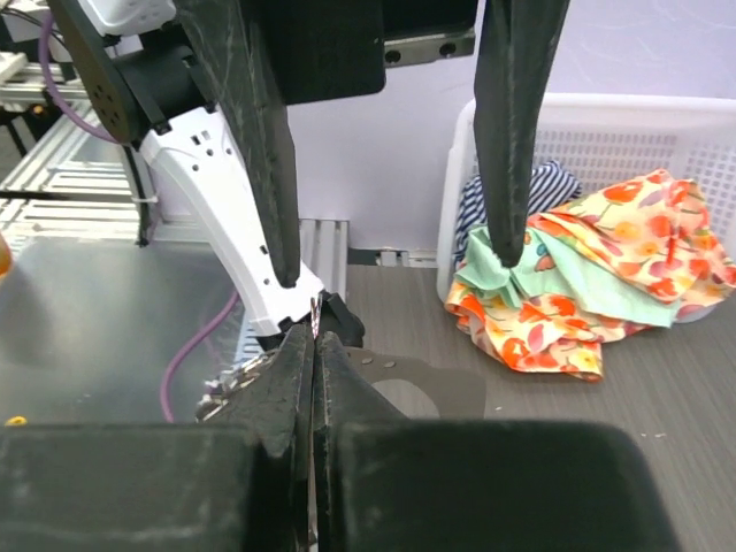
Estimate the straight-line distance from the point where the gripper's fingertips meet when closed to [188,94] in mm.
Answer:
321

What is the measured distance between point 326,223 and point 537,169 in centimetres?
30.4

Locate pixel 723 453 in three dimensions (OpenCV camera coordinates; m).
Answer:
(0.363, 0.182, 0.537)

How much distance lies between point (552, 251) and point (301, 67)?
51.4 cm

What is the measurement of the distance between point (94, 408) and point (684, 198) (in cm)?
69.7

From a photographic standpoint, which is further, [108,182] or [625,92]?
[108,182]

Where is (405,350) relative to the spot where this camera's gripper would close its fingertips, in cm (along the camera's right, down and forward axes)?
(6.0, 6.9, 45.2)

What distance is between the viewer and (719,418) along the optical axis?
56.7cm

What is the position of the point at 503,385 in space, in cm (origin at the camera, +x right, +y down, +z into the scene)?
(15.1, 12.4, 57.5)

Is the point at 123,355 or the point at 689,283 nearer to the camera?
the point at 123,355

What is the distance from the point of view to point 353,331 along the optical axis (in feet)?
1.473

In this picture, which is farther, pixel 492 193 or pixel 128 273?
pixel 128 273

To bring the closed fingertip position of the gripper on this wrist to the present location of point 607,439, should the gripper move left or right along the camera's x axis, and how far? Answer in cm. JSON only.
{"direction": "right", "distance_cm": 3.3}

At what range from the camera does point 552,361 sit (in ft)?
1.869

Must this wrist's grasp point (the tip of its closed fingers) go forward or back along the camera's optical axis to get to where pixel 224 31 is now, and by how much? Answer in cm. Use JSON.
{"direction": "back", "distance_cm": 2.2}

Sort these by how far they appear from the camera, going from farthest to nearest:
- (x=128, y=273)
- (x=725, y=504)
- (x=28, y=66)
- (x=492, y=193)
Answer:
(x=28, y=66) → (x=128, y=273) → (x=725, y=504) → (x=492, y=193)

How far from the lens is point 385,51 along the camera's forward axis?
0.576 feet

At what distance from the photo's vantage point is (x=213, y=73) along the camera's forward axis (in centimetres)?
12.9

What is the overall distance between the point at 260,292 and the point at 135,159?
369 mm

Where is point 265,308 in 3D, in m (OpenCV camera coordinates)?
(-0.087, 0.028, 0.413)

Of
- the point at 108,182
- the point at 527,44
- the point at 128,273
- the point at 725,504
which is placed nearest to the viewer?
the point at 527,44

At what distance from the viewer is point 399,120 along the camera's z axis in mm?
645

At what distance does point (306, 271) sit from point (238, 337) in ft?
0.649

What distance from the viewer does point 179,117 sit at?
38.3 cm

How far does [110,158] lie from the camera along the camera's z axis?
856 millimetres

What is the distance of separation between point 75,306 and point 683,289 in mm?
740

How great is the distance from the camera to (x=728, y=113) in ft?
1.849
